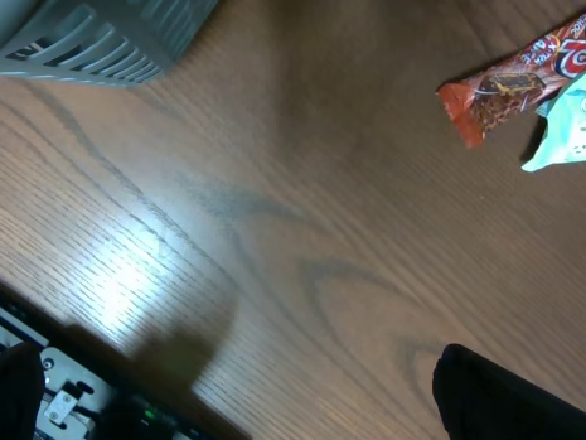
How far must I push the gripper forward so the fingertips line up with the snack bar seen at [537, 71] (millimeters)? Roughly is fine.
251
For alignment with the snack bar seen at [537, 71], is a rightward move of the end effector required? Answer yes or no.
yes
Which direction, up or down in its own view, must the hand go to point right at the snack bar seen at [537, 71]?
up
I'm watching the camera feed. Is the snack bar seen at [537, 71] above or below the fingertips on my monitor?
above
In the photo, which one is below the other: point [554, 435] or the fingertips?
point [554, 435]
